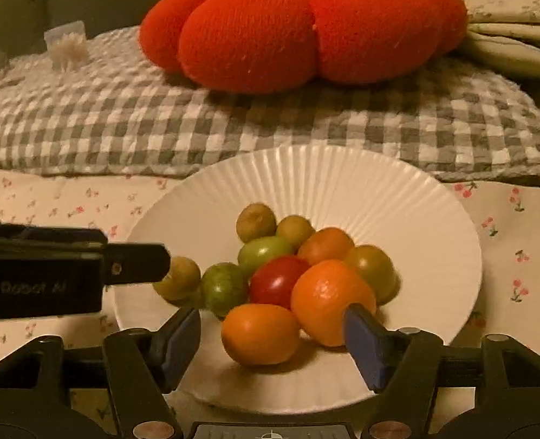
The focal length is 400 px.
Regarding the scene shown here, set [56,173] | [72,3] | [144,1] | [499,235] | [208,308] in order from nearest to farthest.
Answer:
[208,308], [499,235], [56,173], [144,1], [72,3]

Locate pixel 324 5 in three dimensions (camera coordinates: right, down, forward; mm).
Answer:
(46, -180, 307)

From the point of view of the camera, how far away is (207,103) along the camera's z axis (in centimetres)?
38.3

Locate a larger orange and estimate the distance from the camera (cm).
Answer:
(330, 302), 17.9 cm

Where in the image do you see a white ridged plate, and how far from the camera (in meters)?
(327, 178), 0.298 meters

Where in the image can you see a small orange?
(260, 333)

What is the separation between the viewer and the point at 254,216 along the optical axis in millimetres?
265

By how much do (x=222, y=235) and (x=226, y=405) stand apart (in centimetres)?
14.3

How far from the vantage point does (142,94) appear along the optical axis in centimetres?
41.1

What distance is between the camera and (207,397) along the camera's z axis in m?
0.160

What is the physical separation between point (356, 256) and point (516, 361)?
0.143 metres

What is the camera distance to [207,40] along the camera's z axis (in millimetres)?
321

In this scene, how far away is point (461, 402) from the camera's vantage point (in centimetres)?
16.8

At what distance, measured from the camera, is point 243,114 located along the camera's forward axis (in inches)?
14.50

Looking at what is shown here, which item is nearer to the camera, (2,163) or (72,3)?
(2,163)

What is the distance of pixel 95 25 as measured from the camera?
0.881 meters

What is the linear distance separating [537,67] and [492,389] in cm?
47.6

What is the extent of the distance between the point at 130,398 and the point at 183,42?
33.5cm

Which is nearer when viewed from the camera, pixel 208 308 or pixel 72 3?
pixel 208 308

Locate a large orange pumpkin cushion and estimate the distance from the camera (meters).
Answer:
(305, 20), 0.308 meters

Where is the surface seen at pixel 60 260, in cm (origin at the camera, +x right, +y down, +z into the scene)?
(-6.9, 1.4, 12.1)
